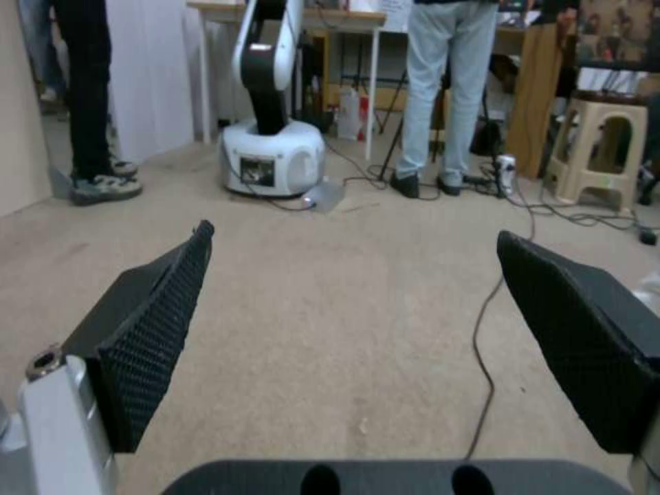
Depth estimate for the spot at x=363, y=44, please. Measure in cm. 393.4 centimeters
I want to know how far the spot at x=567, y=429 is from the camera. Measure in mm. 685 millimeters
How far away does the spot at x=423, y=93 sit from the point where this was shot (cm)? 163.1 centimeters
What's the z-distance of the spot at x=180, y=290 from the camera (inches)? 4.0 inches
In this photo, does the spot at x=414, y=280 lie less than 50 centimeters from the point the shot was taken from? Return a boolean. false
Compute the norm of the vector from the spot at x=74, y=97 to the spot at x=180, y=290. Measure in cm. 171.0 centimeters
